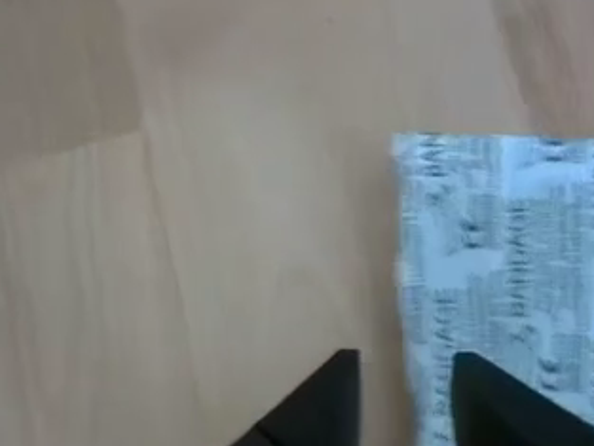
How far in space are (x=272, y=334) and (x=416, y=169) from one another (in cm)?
5.3

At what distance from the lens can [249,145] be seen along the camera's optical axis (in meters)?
0.156

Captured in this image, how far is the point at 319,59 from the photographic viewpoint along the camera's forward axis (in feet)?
0.517

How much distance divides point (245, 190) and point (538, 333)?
3.05 inches

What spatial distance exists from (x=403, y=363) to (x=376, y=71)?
7.2cm

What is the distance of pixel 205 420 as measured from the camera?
0.146 m

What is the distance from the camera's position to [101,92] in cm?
16.5

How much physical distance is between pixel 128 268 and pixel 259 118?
49 millimetres

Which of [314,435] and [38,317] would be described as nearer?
[314,435]

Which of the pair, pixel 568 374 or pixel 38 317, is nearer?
pixel 568 374

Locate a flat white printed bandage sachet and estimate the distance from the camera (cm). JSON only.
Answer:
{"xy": [513, 293], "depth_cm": 13.9}

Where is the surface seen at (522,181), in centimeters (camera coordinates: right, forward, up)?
(5.4, 14.3, 1.0)

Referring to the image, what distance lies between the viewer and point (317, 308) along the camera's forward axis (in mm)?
146

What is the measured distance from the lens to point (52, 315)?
157 mm

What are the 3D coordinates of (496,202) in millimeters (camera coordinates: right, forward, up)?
(47, 143, 5)

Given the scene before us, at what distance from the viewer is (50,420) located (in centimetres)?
15.2

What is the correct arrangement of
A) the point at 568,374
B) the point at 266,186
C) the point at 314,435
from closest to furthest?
the point at 314,435 → the point at 568,374 → the point at 266,186

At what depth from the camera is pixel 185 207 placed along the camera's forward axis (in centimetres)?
15.6
